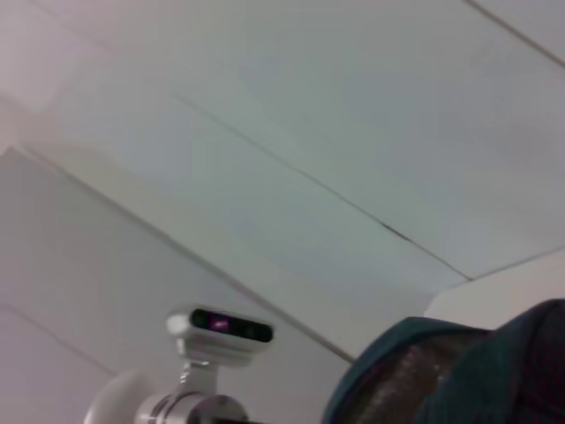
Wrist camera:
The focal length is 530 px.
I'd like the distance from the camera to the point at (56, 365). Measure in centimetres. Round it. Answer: 120
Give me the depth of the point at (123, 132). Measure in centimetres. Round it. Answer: 88
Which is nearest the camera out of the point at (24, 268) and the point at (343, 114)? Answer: point at (343, 114)
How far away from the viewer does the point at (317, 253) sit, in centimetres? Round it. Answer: 85
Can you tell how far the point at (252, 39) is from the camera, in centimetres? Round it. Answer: 53
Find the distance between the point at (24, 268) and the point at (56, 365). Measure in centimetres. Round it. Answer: 23
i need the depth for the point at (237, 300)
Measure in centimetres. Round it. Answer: 125
